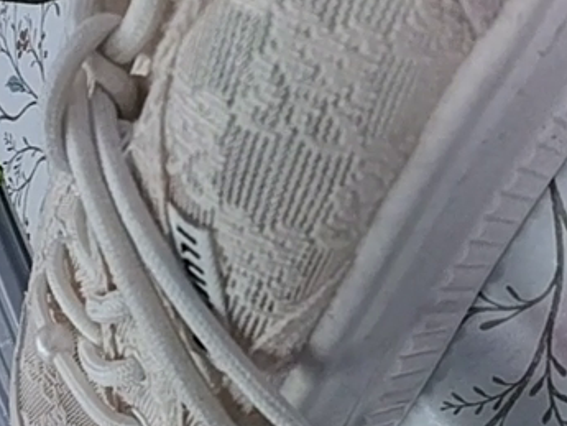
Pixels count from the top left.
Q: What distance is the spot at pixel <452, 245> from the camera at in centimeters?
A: 8.5 cm.
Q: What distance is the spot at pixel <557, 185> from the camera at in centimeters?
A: 9.7 cm.
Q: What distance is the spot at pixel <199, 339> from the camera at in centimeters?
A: 8.3 cm.
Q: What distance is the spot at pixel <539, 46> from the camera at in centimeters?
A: 6.4 cm.
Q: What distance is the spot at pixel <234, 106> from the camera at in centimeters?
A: 6.2 cm.
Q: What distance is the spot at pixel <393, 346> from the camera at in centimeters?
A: 9.3 cm.
